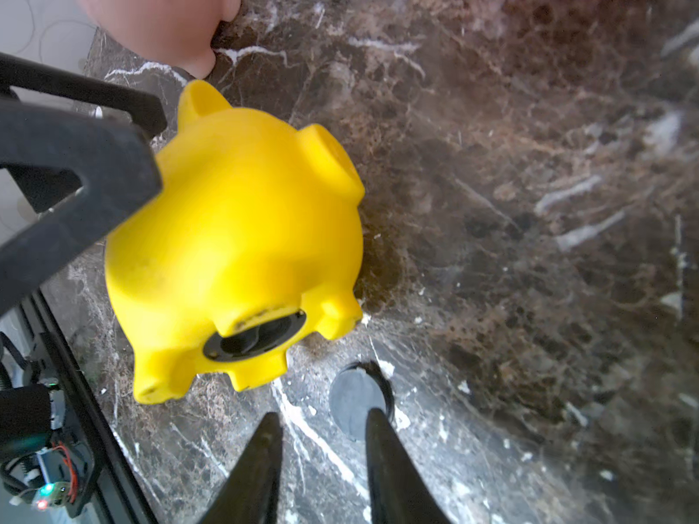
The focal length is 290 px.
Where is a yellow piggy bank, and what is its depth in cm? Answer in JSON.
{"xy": [233, 263], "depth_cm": 8.6}
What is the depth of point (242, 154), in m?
0.093
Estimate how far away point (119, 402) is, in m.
0.276
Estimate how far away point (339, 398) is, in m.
0.158
